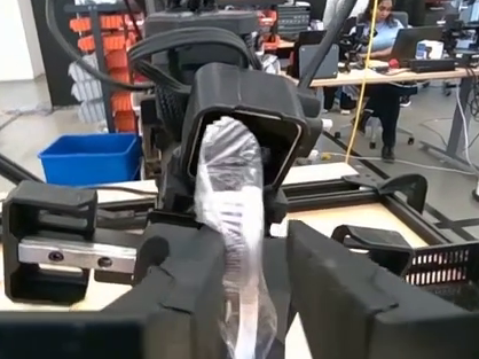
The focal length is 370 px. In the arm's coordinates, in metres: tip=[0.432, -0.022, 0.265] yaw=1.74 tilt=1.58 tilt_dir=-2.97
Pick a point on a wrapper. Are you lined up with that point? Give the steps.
Wrapper: pixel (217, 205)
Spot straight below the gripper: (254, 354)
Offset right in the picture ≈ -0.010 m
Offset up in the picture ≈ 0.005 m
Picture right, in the arm's axes = (cos(yaw), sin(yaw)) = (cos(1.74), sin(1.74)) = (-0.168, 0.986)
Picture up, in the arm's axes = (-sin(yaw), cos(yaw)) = (-0.986, -0.168)
Move = offset right × picture right + offset up × picture up = -0.010 × (-0.168, 0.986) + 0.005 × (-0.986, -0.168) = (-0.003, -0.011) m
Target = tip + move = (0.432, -0.022) + (-0.003, -0.011) = (0.429, -0.033) m
Length of the move = √((-0.003)² + (-0.011)²) = 0.011 m
Lined up (within 0.02 m)? 0.011 < 0.02, so yes
